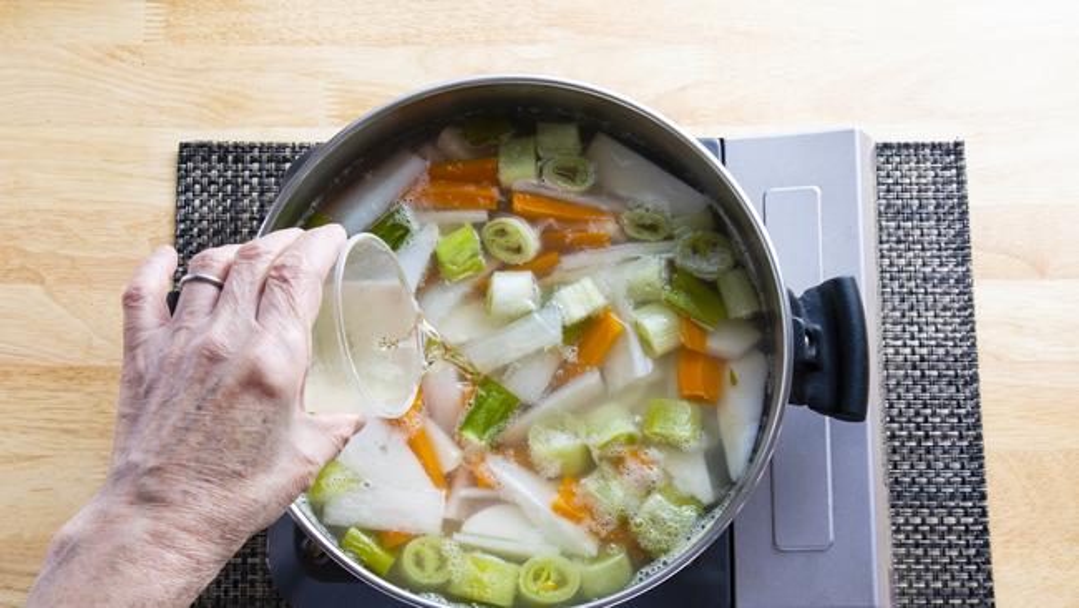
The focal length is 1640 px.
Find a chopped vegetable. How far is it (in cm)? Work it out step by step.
Pixel: (742, 409)
Edges: (732, 479), (752, 351)
Span in pixels = sqrt((752 - 732)^2 + (479 - 351)^2) = 130 px
Real span: about 6.1 cm
Distance from the camera = focal length * real span / span in pixels = 1640 * 6.1 / 130 = 77.0 cm
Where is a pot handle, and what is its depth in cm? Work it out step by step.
Pixel: (830, 351)
Edges: (827, 281), (835, 417)
Span in pixels = sqrt((835 - 827)^2 + (417 - 281)^2) = 136 px
Real span: about 6.1 cm
Distance from the camera = focal length * real span / span in pixels = 1640 * 6.1 / 136 = 73.6 cm
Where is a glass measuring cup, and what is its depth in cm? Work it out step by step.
Pixel: (366, 336)
Edges: (361, 412), (372, 235)
Span in pixels = sqrt((372 - 361)^2 + (412 - 235)^2) = 177 px
Real span: about 7.6 cm
Distance from the camera = focal length * real span / span in pixels = 1640 * 7.6 / 177 = 70.4 cm
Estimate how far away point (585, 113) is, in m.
0.797
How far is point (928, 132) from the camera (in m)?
0.870
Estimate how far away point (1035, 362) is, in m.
0.855
